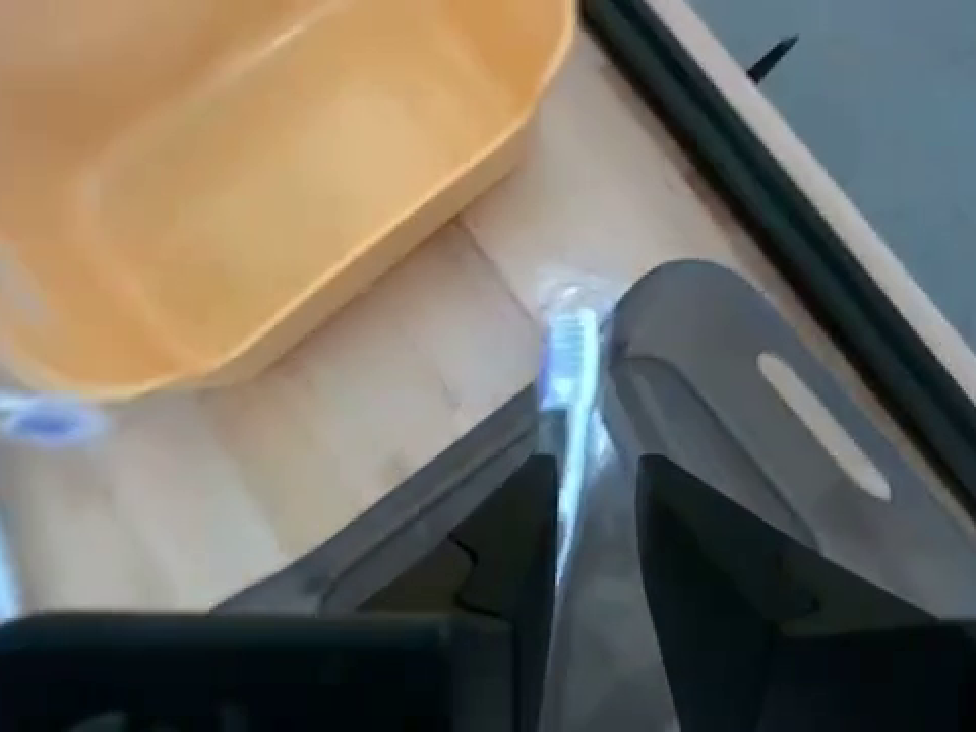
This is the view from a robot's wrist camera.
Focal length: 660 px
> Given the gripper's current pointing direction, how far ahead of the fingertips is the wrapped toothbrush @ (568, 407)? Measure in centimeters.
About 9.2 centimeters along the axis.
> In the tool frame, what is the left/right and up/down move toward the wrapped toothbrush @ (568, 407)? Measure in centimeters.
Move 0.1 centimeters to the left and 2.8 centimeters down.
